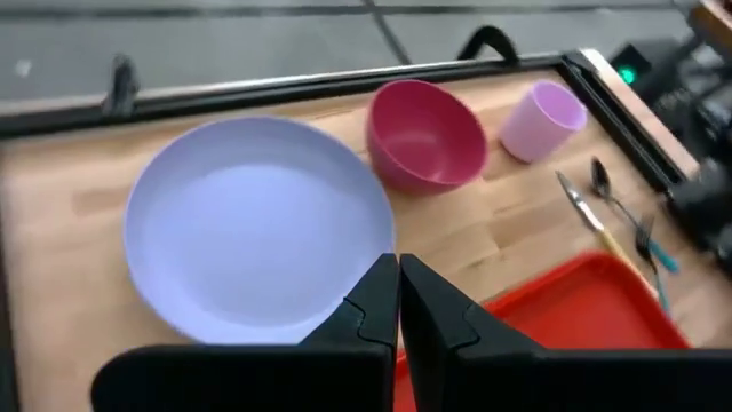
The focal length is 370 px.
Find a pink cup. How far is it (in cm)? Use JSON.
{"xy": [547, 118], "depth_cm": 48.5}
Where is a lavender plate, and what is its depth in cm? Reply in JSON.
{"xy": [260, 219], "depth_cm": 38.6}
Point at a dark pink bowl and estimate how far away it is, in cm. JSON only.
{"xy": [426, 137], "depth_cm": 48.8}
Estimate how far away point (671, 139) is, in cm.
73.3
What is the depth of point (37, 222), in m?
0.32
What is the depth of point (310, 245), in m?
0.39
